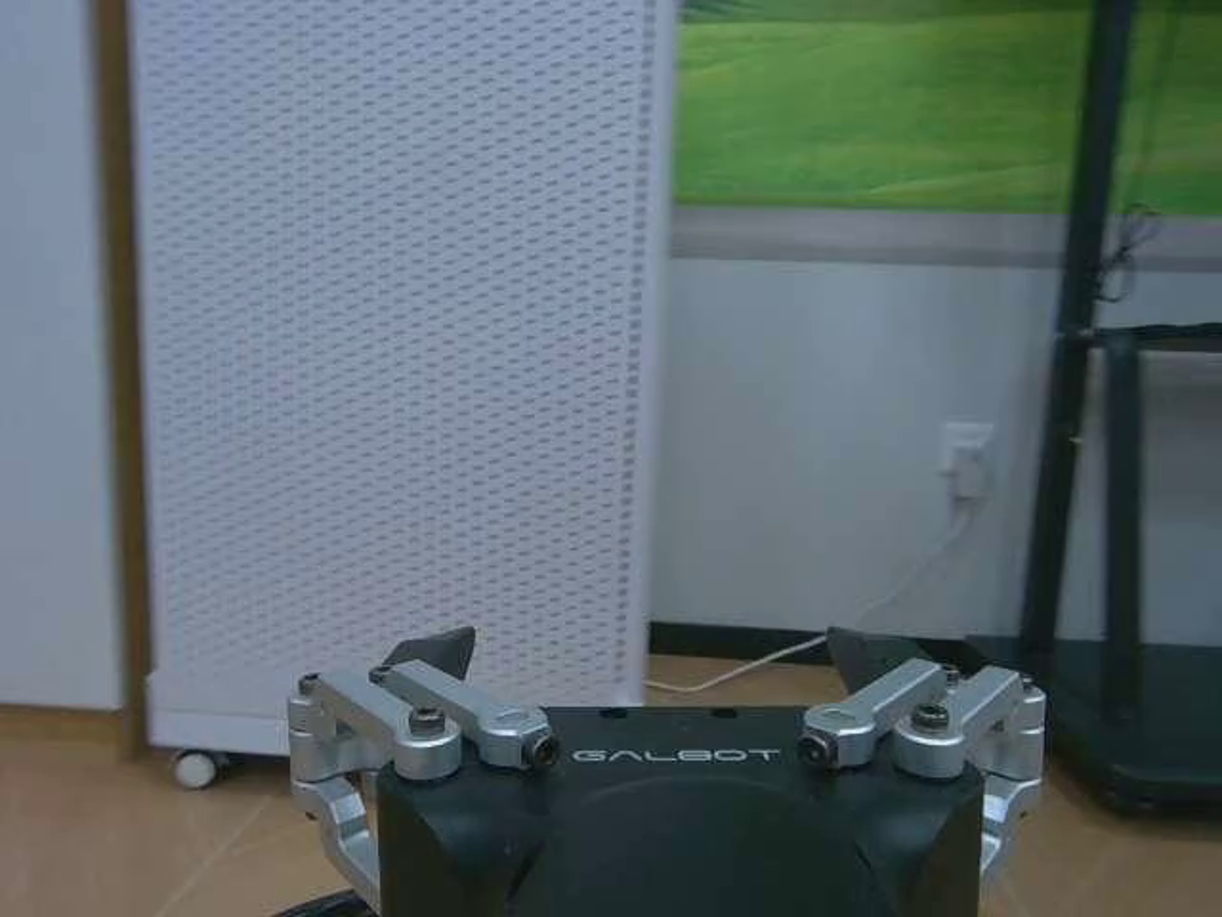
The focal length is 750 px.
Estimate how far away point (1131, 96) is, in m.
1.159
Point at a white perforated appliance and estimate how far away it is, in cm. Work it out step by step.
Location: (405, 199)
Edges: (144, 376), (655, 376)
Size in the image = 655 − 144 = 511 px
Actual size ≈ 54.4 cm
Distance = focal length × actual size ÷ size in the image = 750 × 54.4 ÷ 511 = 79.8 cm
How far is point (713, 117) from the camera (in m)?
1.214
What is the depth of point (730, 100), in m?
1.209
